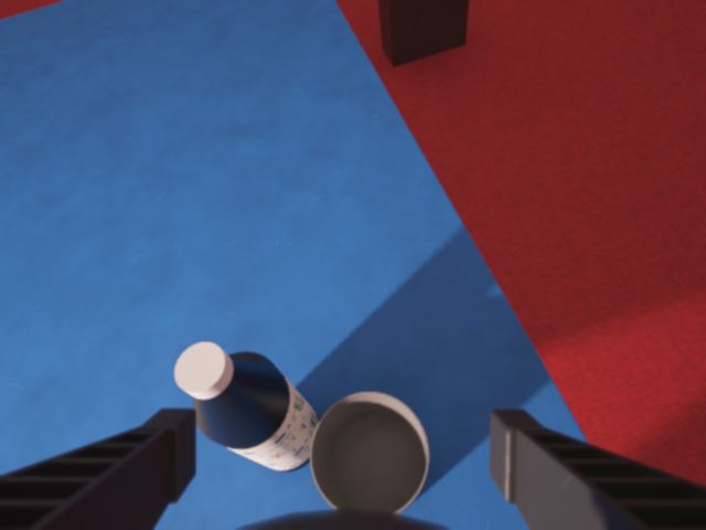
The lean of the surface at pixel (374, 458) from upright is 90°.
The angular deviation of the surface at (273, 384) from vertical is 26°.
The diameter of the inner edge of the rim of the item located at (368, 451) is 3.5 inches.
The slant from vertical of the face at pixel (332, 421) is 2°.
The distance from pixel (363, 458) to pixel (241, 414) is 6.5 inches.
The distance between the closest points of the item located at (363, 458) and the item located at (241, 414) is 0.4 inches.
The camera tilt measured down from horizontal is 57°.
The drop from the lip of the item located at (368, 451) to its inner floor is 2.5 inches.
